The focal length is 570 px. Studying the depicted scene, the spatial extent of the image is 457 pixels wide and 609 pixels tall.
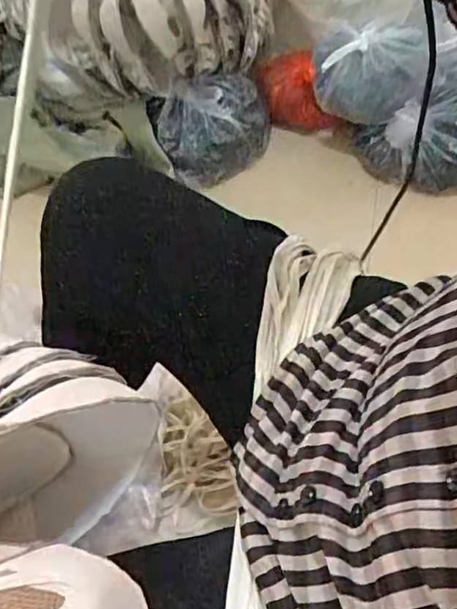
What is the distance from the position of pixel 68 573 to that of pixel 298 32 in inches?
41.33

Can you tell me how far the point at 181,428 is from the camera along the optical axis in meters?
0.867

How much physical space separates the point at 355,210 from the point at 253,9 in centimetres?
41.9

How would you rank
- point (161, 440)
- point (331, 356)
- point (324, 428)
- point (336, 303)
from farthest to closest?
point (161, 440), point (336, 303), point (331, 356), point (324, 428)

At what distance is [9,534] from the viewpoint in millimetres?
423

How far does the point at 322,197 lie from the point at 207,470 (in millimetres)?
647

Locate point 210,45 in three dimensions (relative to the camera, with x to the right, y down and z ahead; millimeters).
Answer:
(-24, -455, 1063)

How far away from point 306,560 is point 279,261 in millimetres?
251

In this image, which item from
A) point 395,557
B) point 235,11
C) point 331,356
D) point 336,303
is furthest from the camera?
point 235,11

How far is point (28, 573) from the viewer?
0.313 m

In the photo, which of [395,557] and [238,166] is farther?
[238,166]

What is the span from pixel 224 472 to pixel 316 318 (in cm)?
44.5

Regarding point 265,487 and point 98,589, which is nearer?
point 98,589

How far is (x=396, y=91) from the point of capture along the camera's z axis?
103.4 centimetres

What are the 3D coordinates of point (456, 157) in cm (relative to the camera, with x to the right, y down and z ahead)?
(42.4, -27.1, 102.8)

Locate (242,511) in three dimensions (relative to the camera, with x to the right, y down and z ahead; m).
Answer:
(0.010, 0.137, 0.363)

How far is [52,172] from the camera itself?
115.0 centimetres

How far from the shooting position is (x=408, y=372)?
29.0cm

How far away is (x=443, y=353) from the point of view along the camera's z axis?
0.274 m

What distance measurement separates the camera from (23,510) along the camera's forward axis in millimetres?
422

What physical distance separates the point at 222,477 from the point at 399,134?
67.5 cm

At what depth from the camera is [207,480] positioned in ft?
2.677

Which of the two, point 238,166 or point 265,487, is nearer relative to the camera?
point 265,487
